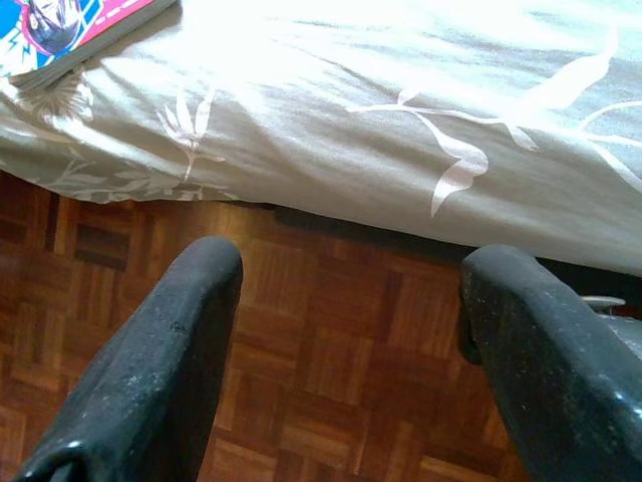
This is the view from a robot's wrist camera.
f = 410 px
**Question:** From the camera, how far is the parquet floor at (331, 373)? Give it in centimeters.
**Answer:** Around 76.0 centimeters.

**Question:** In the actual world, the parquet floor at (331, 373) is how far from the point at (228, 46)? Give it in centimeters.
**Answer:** Around 63.7 centimeters.

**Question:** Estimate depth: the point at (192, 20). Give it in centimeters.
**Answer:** Around 25.2 centimeters.

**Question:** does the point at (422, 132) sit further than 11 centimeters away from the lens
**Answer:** Yes.

